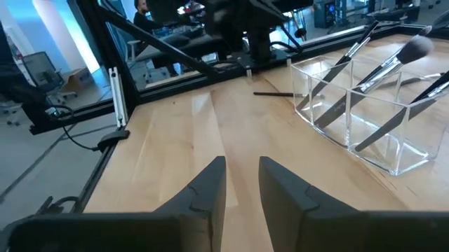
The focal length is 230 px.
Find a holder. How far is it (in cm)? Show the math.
Position in the image: (374, 107)
Endpoints: (294, 91), (442, 136)
Size in the image = sqrt((442 - 294)^2 + (136 - 91)^2) = 155 px
Physical size: about 22.5 cm
Distance from the camera = focal length * physical size / size in the image = 230 * 22.5 / 155 = 33.4 cm
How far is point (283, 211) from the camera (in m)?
0.078
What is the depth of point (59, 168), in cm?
209.2
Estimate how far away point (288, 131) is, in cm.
33.4
